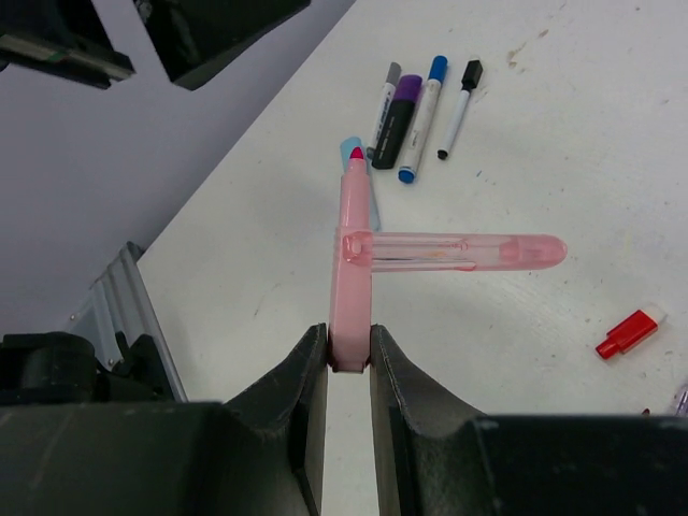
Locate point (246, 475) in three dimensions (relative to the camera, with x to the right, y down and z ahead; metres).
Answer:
(-0.012, 0.023, 0.047)

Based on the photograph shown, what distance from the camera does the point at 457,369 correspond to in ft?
0.97

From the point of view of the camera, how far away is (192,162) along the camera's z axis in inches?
24.73

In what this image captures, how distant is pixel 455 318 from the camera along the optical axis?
314mm

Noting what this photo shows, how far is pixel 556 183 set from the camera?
315 mm

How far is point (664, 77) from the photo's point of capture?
303mm

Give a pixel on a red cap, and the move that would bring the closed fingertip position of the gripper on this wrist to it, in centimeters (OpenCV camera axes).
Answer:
(630, 332), offset (16.1, 2.1, 9.1)

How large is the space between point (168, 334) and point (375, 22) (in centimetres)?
46.4

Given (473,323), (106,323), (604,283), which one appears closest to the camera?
(604,283)

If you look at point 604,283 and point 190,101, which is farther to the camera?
point 190,101

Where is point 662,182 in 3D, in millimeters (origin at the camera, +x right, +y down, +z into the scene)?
(204, -54, 275)

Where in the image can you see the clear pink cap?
[474, 249]

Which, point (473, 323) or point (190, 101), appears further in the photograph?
point (190, 101)

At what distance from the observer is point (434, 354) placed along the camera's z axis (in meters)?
0.31

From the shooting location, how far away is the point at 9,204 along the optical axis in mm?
529

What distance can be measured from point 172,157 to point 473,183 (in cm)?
45.0

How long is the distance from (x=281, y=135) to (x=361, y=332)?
1.505 ft

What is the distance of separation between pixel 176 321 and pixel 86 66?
37.5cm

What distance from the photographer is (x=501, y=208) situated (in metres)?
0.33

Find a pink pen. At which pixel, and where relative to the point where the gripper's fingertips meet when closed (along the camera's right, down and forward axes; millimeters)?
(350,270), offset (1, -16, -14)
